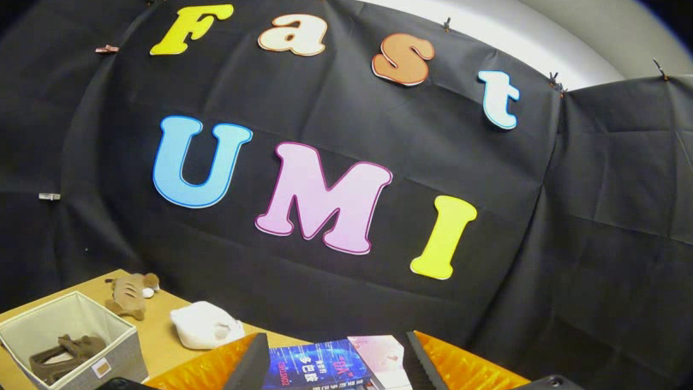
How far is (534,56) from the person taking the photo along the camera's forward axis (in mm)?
868

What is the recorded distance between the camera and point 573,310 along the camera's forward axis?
23.56 inches

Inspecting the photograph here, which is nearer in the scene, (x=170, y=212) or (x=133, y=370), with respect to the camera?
(x=133, y=370)

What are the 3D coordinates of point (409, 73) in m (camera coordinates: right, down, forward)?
(0.206, -0.471, 0.845)

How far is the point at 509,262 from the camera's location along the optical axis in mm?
865

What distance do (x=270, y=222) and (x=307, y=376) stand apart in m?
0.51

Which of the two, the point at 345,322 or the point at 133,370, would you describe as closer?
the point at 133,370

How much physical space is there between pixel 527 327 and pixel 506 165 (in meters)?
0.66

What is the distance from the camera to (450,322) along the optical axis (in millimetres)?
856

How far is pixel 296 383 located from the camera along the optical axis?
0.45 metres

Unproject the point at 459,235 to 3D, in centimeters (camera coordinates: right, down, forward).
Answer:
(36.6, 14.1, 84.8)

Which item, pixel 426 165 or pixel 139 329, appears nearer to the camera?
pixel 139 329

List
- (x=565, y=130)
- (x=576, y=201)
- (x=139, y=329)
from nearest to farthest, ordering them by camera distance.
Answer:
(x=139, y=329) < (x=576, y=201) < (x=565, y=130)

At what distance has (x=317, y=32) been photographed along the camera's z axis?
0.83 meters

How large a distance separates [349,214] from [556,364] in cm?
91.2

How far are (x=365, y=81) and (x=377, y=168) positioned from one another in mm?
329

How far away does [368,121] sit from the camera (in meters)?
0.83

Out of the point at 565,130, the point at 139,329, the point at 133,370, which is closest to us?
the point at 133,370

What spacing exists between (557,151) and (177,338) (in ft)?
4.71

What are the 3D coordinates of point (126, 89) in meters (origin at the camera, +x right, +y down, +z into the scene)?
(-0.871, -0.526, 0.792)

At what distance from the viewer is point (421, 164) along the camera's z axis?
33.06 inches

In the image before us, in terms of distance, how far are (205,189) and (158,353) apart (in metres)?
0.57

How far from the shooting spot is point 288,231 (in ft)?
2.67
